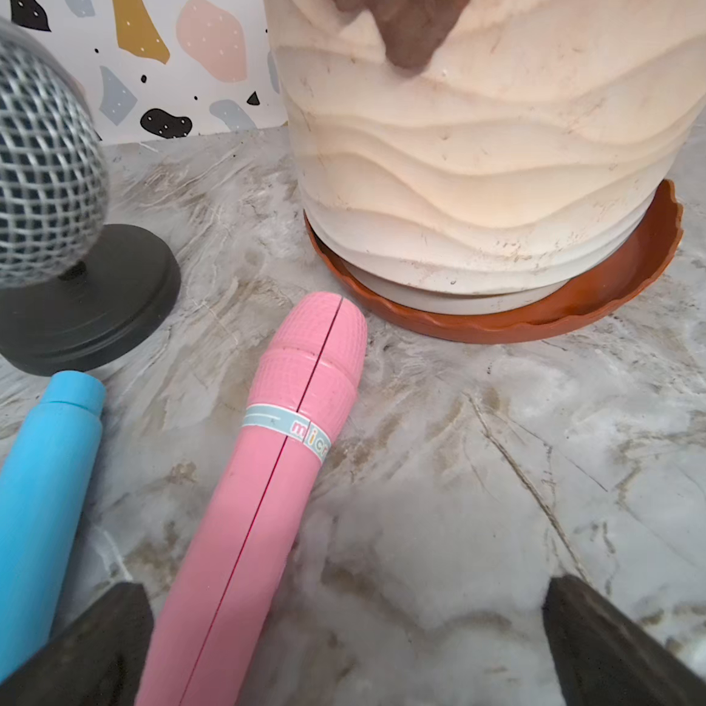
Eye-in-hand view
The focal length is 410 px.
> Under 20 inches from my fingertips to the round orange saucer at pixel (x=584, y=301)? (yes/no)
Yes.
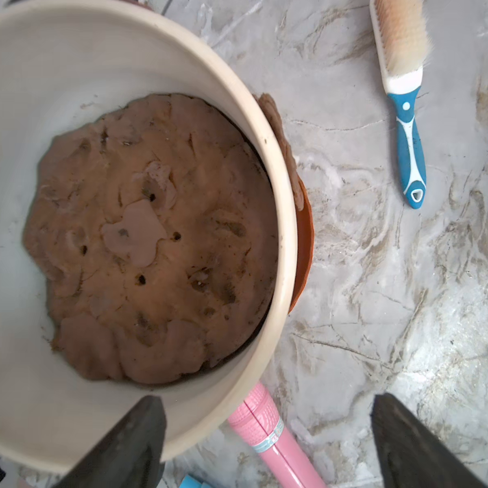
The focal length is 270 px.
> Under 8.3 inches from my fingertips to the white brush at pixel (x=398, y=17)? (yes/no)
No.
